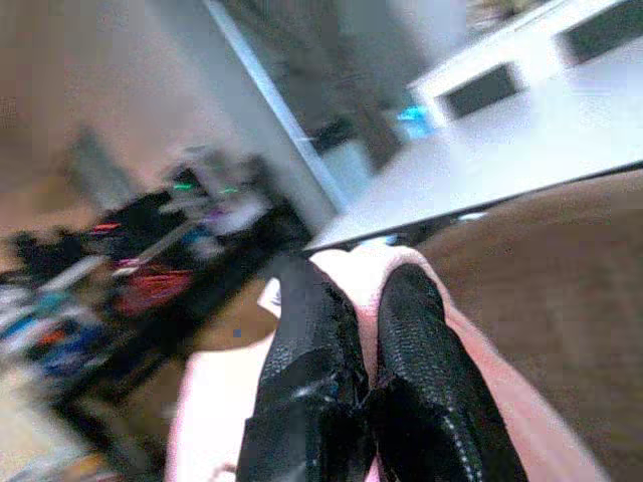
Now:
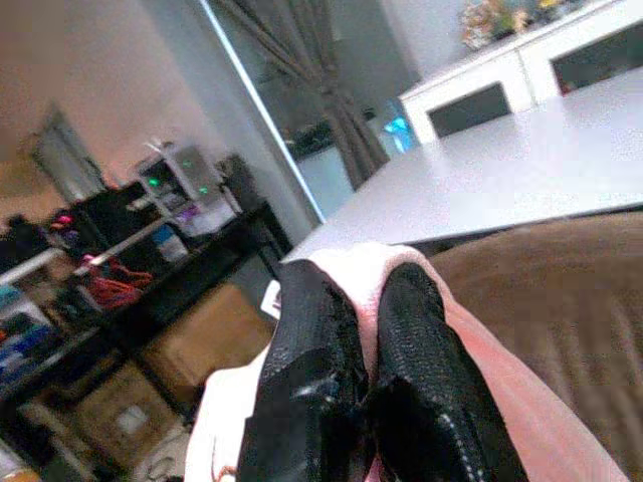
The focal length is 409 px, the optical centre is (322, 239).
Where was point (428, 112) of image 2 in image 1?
[441, 97]
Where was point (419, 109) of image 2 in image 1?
[433, 94]
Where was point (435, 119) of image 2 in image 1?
[448, 103]
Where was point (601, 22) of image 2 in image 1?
out of view
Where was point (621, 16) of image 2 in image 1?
out of view
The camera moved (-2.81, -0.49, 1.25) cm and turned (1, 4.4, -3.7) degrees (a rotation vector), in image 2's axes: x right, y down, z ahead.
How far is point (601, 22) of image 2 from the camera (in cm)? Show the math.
In image 1: out of view, so can't triangulate
Estimated depth ≈ 94.2 cm
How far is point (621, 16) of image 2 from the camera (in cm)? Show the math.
In image 1: out of view, so can't triangulate
Estimated depth ≈ 91.9 cm
